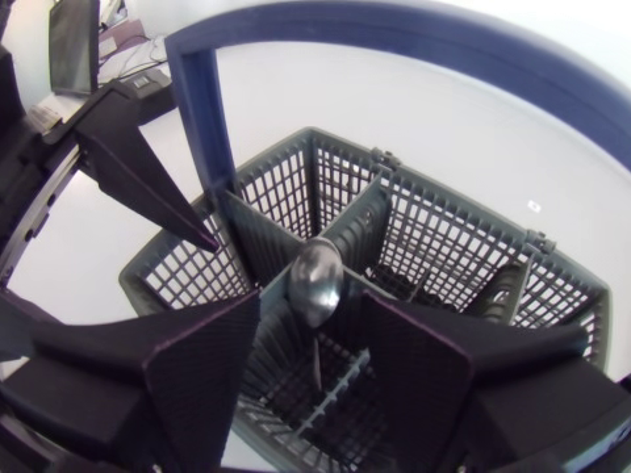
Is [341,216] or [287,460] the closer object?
[287,460]

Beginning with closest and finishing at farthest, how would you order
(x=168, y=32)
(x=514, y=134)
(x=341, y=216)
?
(x=341, y=216) < (x=514, y=134) < (x=168, y=32)

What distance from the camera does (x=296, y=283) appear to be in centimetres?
12.5

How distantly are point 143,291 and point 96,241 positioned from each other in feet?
0.792

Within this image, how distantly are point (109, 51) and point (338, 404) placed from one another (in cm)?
214.8

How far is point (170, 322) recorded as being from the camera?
0.063 meters

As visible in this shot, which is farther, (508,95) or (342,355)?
(508,95)

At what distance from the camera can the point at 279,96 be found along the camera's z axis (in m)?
0.461

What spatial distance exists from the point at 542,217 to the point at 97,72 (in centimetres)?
94.8

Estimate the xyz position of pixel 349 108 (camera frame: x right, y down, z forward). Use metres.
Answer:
(0.052, -0.195, 0.426)

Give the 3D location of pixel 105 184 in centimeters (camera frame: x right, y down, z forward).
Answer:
(-10.8, -2.5, 12.5)

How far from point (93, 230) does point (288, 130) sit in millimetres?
294

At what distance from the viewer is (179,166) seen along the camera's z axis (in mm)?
361

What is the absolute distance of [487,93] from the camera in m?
0.474

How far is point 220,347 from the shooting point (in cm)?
7.4

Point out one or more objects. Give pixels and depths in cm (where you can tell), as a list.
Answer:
- basket (431, 237)
- spoon (316, 281): 12.2 cm

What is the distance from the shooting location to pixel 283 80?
0.504m

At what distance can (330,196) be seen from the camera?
21.2 cm
